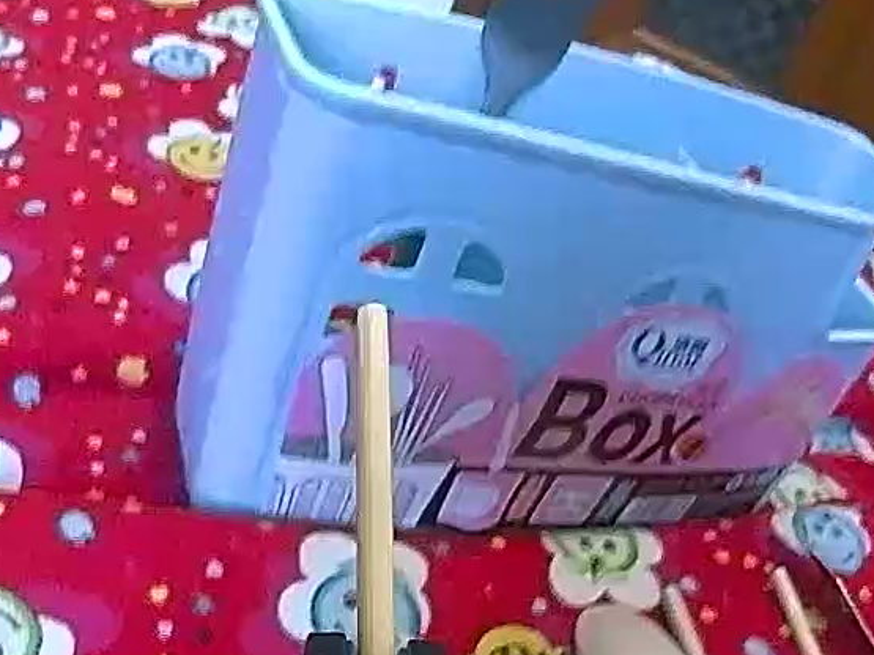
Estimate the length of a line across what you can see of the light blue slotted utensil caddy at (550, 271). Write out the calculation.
Physical size ~ 12.7 cm
Opposite edges: (503, 525), (593, 47)
Size in the image = sqrt((593 - 503)**2 + (525 - 47)**2) = 486 px
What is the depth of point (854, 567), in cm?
28.2
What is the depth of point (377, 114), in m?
0.169
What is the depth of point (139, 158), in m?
0.323
